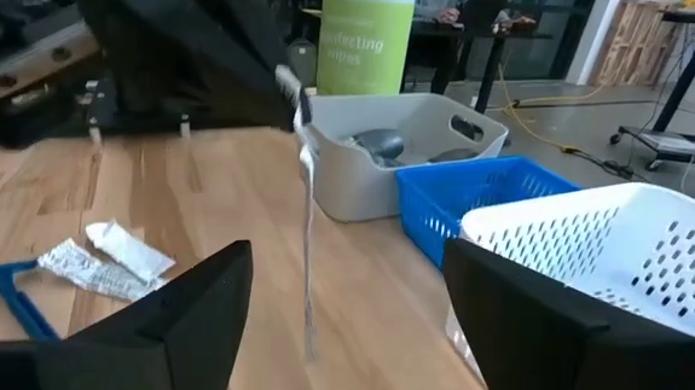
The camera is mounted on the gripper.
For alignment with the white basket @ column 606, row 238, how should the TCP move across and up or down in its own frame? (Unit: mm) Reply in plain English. Aligning the claw with the white basket @ column 606, row 238 in gripper coordinates takes 216 millimeters right and 90 millimeters down.
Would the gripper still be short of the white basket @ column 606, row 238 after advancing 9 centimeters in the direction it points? Yep
